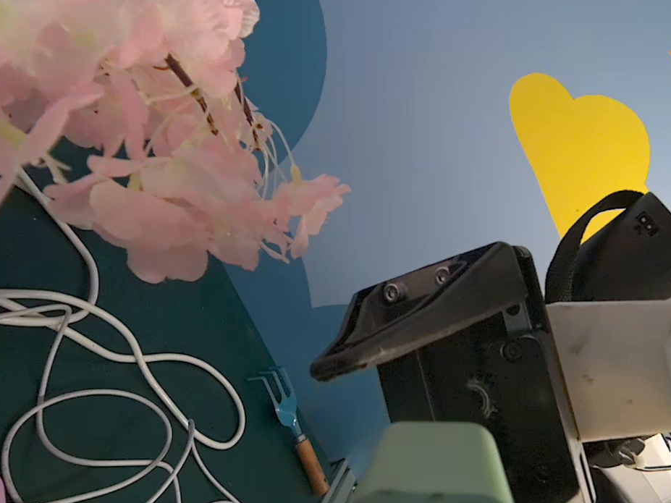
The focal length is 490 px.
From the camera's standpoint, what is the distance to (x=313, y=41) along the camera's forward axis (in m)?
0.779

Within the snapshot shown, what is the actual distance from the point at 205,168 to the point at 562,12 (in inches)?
27.84

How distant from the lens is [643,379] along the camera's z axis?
14.8 centimetres

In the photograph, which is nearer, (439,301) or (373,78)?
(439,301)

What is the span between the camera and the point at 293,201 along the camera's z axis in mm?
217

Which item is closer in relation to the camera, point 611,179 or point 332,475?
point 611,179

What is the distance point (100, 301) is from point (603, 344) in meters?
0.516

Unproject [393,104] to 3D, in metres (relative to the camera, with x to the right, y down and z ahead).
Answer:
(0.096, -0.210, 0.757)

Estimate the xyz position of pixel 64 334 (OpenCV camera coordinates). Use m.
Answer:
(-0.238, 0.072, 0.496)

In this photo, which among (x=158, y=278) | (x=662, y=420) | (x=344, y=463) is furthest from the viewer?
(x=344, y=463)

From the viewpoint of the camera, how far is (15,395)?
436 mm

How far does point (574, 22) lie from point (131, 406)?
0.732 metres

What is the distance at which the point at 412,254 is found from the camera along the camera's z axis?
2.520ft

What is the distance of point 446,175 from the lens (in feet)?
2.441

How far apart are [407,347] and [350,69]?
26.81 inches

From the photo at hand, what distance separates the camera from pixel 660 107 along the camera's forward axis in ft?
2.126

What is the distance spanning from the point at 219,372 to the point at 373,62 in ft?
1.559

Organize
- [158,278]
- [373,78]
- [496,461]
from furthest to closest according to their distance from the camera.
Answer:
[373,78] > [158,278] > [496,461]

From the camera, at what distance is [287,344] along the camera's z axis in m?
0.811

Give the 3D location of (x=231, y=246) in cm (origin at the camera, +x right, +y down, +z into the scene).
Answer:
(-3.9, -0.1, 20.7)

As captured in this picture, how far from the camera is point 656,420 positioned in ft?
0.481

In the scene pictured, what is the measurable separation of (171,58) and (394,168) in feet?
1.953

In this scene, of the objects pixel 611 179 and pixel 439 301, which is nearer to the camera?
pixel 439 301
